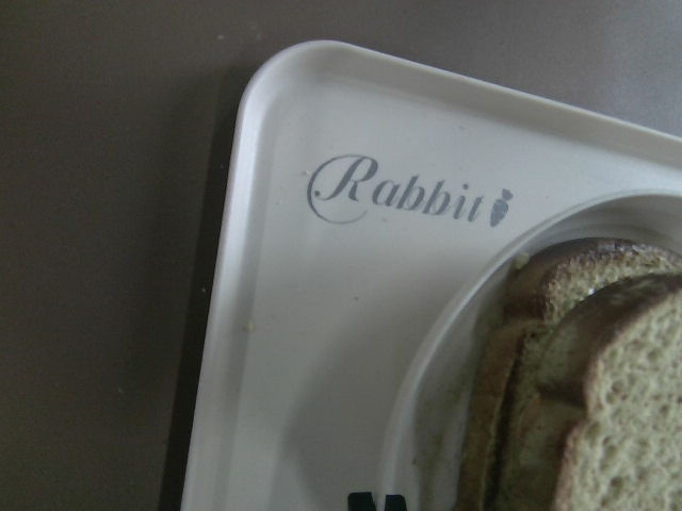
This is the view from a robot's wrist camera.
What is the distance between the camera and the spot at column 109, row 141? Roughly 16.9 cm from the viewpoint.
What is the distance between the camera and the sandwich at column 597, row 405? Roughly 13.8 cm from the viewpoint.
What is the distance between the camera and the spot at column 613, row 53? Roughly 23.8 cm from the viewpoint.
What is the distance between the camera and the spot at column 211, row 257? Roughly 17.6 cm from the viewpoint.
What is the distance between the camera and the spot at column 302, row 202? Roughly 18.4 cm from the viewpoint.
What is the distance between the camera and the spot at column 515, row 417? Roughly 15.3 cm from the viewpoint.
